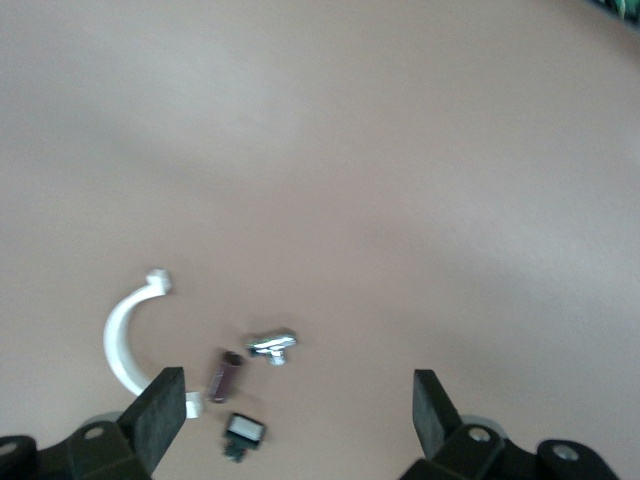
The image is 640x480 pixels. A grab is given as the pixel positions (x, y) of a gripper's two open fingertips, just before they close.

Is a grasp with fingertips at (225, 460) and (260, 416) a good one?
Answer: Yes

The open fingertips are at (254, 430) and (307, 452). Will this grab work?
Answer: No

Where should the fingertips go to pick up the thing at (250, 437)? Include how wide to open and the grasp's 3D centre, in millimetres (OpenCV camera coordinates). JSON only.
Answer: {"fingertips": [[216, 420], [270, 443]], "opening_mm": 78, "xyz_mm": [-108, 254, 522]}

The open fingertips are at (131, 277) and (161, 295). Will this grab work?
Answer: No

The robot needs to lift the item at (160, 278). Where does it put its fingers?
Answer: [[107, 315], [133, 324]]

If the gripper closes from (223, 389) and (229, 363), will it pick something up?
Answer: No

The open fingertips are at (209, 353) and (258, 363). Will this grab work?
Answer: Yes

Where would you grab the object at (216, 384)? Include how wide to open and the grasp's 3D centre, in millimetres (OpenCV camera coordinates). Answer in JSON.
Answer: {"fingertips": [[210, 369], [243, 381]], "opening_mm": 45, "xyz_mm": [-126, 172, 507]}

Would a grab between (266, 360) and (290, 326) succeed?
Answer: Yes

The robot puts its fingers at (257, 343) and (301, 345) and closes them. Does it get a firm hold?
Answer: No

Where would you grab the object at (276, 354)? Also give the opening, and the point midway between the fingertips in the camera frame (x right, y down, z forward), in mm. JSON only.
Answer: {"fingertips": [[264, 363], [279, 324]], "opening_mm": 59, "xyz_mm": [-66, 128, 497]}

